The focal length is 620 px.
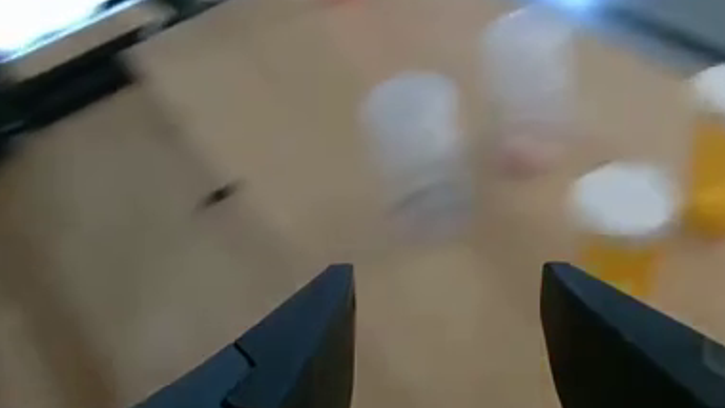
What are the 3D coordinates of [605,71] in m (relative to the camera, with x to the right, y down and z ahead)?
(0.122, -0.067, 0.299)

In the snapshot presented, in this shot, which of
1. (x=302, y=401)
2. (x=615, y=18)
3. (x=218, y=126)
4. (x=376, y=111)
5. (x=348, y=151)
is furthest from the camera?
(x=615, y=18)

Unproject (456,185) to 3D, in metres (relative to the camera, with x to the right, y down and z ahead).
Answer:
(0.040, -0.008, 0.256)

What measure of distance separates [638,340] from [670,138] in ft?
0.71

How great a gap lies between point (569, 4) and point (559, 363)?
7.260 ft

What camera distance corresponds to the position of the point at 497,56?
23.4 centimetres

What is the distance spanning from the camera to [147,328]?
437mm

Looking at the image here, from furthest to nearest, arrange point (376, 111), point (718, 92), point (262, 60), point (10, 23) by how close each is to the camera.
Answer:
1. point (10, 23)
2. point (262, 60)
3. point (376, 111)
4. point (718, 92)

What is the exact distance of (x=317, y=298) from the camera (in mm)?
90

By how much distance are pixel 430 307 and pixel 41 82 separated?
593 mm

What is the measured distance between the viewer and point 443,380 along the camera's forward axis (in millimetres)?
206

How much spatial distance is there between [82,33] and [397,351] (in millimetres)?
700

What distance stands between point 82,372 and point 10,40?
0.54 m

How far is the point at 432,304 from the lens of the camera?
22.7 centimetres

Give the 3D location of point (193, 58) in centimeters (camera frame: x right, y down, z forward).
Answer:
(-10.5, -9.2, 38.8)

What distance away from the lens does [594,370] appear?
8.2cm

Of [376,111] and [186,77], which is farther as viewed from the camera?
[186,77]

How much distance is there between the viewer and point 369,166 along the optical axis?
0.29m

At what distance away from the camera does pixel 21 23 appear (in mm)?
802

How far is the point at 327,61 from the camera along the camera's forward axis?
0.35 meters

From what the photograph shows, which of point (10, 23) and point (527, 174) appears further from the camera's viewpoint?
point (10, 23)

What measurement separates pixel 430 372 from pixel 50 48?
71.7 centimetres

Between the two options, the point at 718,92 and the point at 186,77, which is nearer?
the point at 718,92
